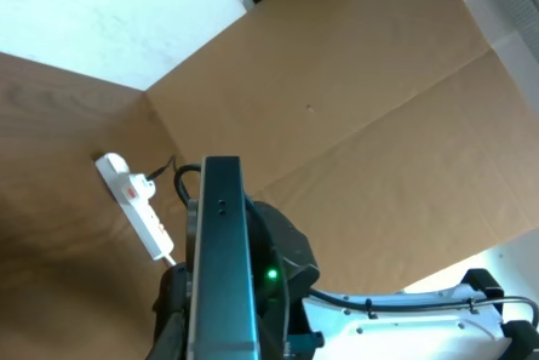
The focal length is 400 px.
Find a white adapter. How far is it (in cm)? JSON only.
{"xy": [132, 188], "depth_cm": 68.4}
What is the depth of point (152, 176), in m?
0.73
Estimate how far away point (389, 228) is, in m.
1.00
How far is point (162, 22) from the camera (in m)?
0.86
